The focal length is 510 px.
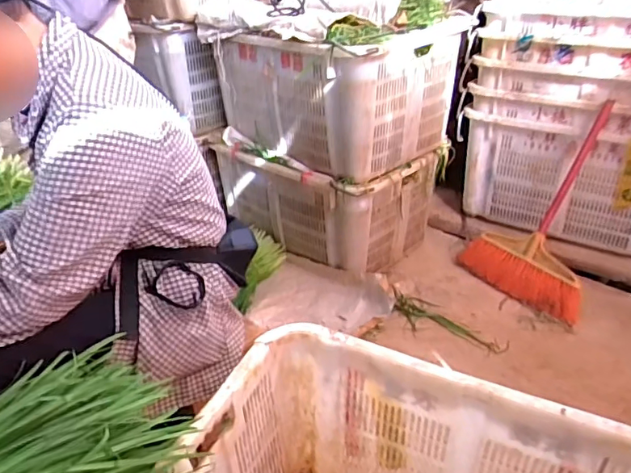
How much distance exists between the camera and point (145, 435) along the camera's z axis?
0.621 m

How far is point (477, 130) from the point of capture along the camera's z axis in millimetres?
1598

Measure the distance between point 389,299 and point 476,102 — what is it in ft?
2.199

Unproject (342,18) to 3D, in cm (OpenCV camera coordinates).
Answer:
(6.0, -49.8, 117.9)

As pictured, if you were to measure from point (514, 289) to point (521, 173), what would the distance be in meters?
0.363

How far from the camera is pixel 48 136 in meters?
0.660

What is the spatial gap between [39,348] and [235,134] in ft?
3.180

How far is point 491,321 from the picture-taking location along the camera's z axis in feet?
4.410

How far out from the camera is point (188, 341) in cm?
86.3

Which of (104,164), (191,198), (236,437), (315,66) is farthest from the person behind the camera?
(315,66)

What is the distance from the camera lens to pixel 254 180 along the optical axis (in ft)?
5.069

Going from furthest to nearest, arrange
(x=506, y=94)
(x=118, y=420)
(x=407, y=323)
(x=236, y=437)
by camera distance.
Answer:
(x=506, y=94) → (x=407, y=323) → (x=236, y=437) → (x=118, y=420)

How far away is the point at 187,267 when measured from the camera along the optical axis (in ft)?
2.848

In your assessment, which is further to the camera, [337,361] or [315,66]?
[315,66]

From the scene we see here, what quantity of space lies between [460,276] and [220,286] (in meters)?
0.860

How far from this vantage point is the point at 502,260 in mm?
1466

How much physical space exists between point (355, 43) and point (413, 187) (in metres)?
0.480

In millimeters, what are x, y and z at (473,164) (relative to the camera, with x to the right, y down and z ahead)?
(494, -226, 1634)

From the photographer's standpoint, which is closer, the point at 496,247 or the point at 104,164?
the point at 104,164

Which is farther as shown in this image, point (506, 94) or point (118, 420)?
point (506, 94)

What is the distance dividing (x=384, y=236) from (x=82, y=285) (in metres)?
0.907

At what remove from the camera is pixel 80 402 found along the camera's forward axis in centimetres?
63.5

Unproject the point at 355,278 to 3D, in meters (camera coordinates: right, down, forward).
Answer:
(0.109, 0.116, 1.433)
